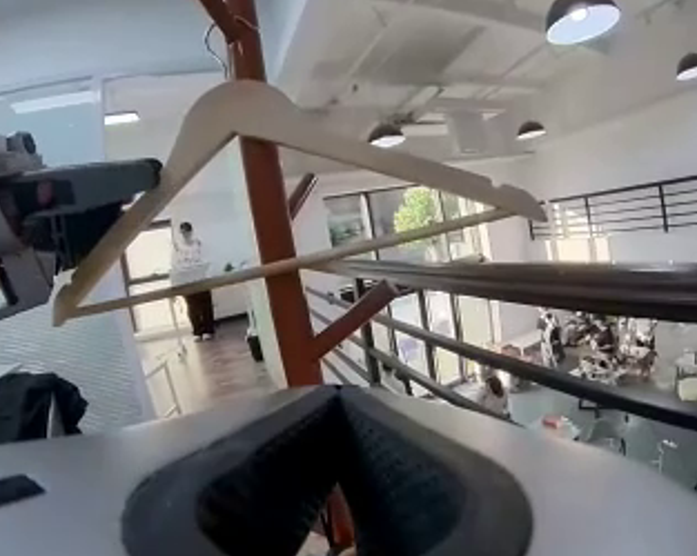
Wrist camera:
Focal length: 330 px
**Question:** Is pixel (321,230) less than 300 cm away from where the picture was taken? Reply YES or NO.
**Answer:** NO.

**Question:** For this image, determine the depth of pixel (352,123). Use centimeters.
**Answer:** 459.0 cm.

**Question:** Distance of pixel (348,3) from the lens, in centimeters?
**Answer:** 116.2 cm.

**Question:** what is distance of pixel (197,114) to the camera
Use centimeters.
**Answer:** 22.6 cm.

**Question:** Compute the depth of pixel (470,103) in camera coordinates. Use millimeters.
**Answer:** 4646 mm.

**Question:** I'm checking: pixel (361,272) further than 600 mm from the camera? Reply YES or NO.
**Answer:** YES.

